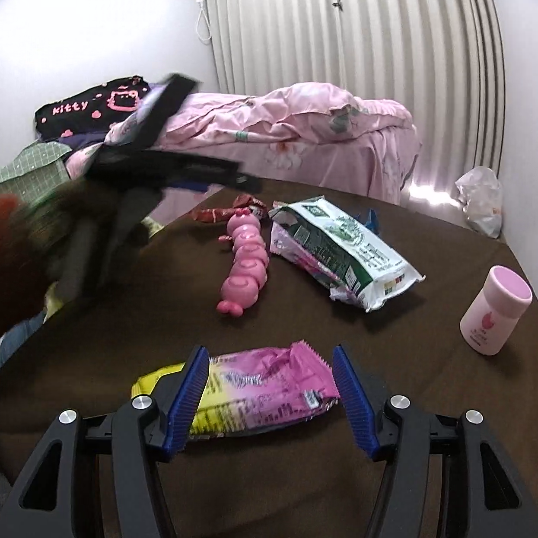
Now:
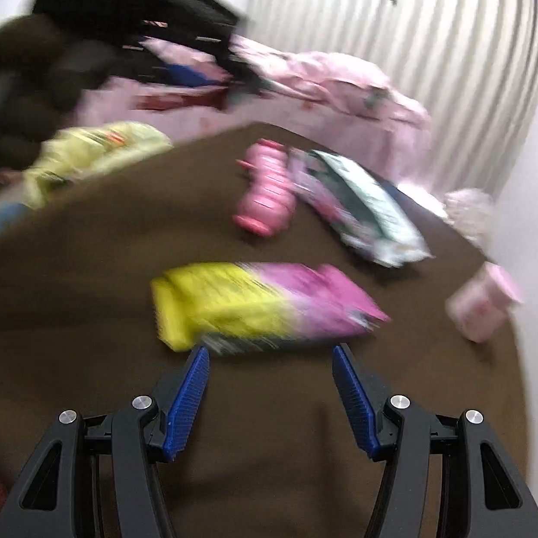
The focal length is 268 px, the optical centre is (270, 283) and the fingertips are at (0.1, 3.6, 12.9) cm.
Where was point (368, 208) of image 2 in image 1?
[348, 252]
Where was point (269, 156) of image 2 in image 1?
[243, 224]
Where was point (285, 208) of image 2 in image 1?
[255, 282]
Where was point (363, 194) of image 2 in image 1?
[341, 237]
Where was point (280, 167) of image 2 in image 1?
[253, 233]
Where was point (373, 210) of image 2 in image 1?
[353, 252]
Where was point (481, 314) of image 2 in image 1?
[488, 325]
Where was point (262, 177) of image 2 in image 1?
[236, 251]
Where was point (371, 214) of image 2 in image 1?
[353, 257]
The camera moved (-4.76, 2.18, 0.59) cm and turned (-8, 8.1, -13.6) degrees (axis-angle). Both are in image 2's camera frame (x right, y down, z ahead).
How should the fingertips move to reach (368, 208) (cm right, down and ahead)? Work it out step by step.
Same point in image 1: (348, 252)
Lens distortion: too large to triangulate
Depth by eye ≈ 22.9 cm
Right of the camera ≈ 9.0 cm
Down from the camera ≈ -6.9 cm
From the fingertips = (right, down, depth) - fingertips = (9.0, -6.9, 22.9) - (0.1, 3.6, 12.9) = (8.9, -10.5, 10.0) cm
Is that point where the fingertips would close? no
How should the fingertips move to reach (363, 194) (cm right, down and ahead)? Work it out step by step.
Same point in image 1: (341, 237)
Lens distortion: too large to triangulate
Depth by eye ≈ 23.7 cm
Right of the camera ≈ 8.9 cm
Down from the camera ≈ -8.6 cm
From the fingertips = (right, down, depth) - fingertips = (8.9, -8.6, 23.7) - (0.1, 3.6, 12.9) = (8.8, -12.2, 10.8) cm
Is that point where the fingertips would close? no
